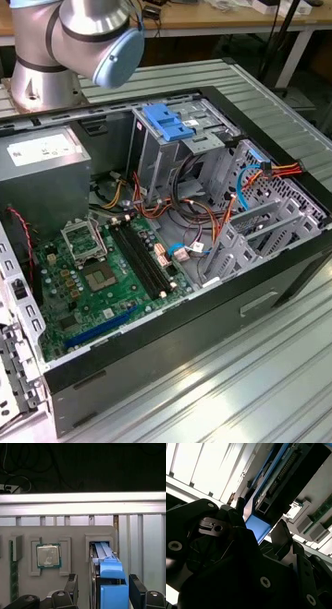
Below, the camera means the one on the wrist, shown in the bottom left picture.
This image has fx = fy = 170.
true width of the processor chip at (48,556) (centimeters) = 4
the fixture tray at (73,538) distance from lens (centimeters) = 27
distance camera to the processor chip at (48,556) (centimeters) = 26
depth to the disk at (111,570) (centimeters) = 13
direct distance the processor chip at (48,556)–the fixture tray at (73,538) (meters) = 0.05
